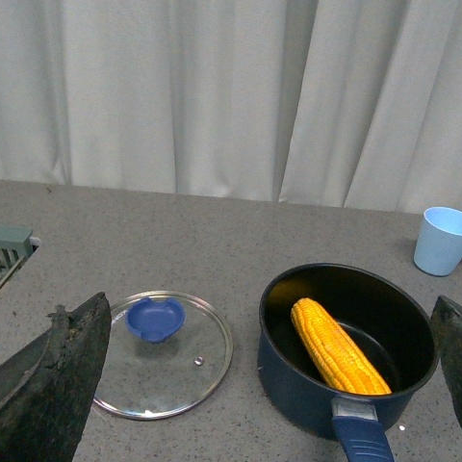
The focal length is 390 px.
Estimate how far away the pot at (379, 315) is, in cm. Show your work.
True span ≈ 17.7 cm
Edges: (304, 428), (375, 275)
Span in the image = √((375 − 304)² + (428 − 275)²) = 169 px
Depth = focal length × true span ÷ span in the image = 390 × 17.7 ÷ 169 = 40.8 cm
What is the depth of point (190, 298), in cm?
49.4
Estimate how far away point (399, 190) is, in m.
0.71
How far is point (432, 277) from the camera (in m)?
0.57
